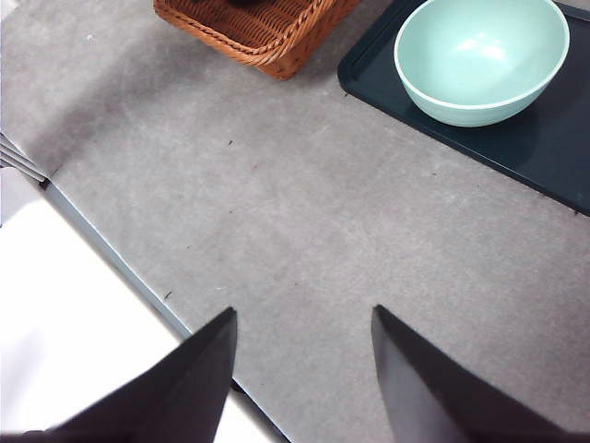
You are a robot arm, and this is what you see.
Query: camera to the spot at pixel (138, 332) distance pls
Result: 35.9 cm
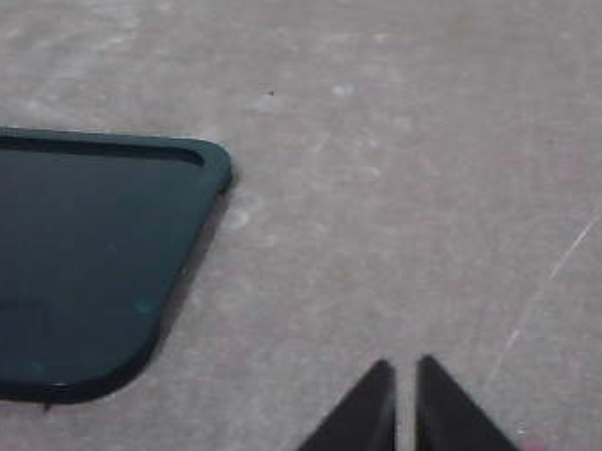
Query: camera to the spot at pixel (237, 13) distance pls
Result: 56.1 cm
